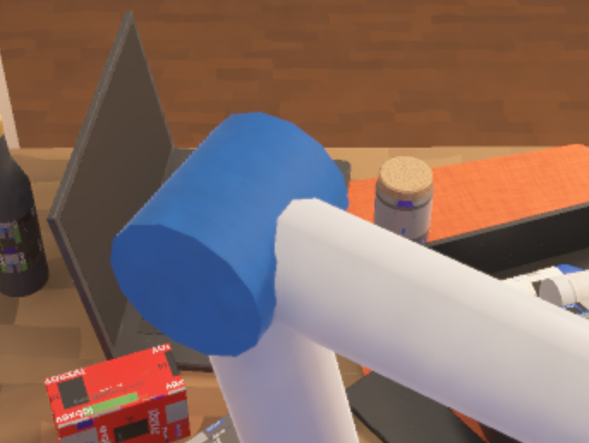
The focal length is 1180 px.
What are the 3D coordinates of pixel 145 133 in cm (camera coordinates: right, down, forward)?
(-17.3, -10.3, 137.9)

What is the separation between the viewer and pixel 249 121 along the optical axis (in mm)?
585

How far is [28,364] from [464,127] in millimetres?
1836

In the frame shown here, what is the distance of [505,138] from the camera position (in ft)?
9.486

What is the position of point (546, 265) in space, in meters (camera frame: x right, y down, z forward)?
(0.291, 0.051, 1.354)

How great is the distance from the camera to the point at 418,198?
1.243 metres

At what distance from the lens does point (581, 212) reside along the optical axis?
4.340 ft

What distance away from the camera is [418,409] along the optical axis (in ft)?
3.960

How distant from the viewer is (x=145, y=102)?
1383mm

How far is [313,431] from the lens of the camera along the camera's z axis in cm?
63.5

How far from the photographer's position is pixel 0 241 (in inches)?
49.97

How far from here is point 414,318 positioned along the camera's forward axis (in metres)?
0.528

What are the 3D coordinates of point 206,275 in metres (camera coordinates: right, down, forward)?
(-0.040, 0.024, 0.542)
